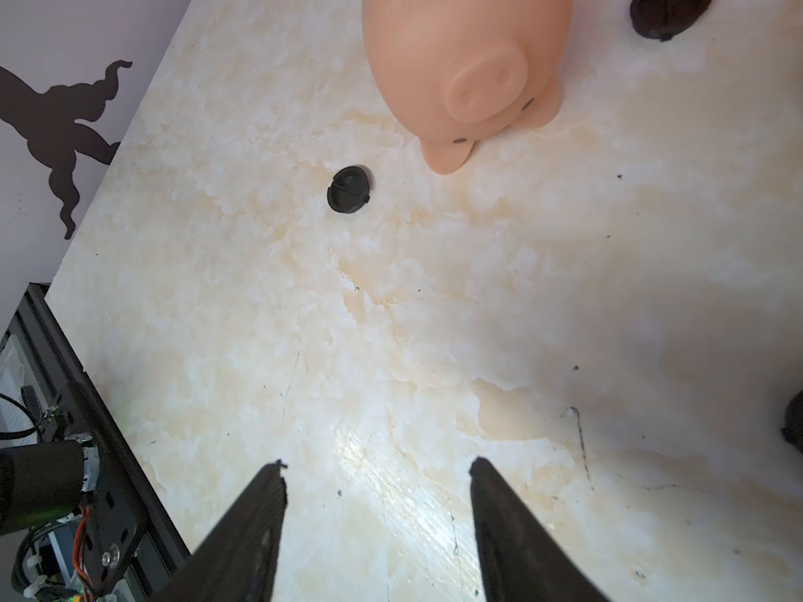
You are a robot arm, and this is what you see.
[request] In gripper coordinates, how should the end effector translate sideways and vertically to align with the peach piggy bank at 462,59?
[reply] It's 0.037 m right and 0.106 m up in the gripper's frame.
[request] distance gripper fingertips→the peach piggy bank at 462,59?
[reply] I estimate 0.158 m.
